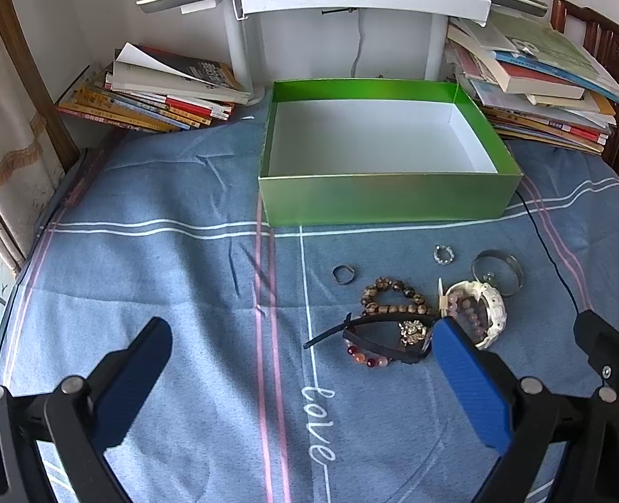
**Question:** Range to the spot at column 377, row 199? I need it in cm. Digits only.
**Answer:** 30.2

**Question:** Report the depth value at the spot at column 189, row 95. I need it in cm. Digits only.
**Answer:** 38.7

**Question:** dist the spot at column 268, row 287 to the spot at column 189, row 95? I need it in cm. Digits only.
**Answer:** 30.0

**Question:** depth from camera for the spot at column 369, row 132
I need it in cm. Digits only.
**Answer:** 42.3

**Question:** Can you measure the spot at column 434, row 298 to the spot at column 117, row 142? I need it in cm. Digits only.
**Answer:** 53.6

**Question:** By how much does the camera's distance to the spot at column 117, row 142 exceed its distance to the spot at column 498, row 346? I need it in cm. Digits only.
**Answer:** 20.7

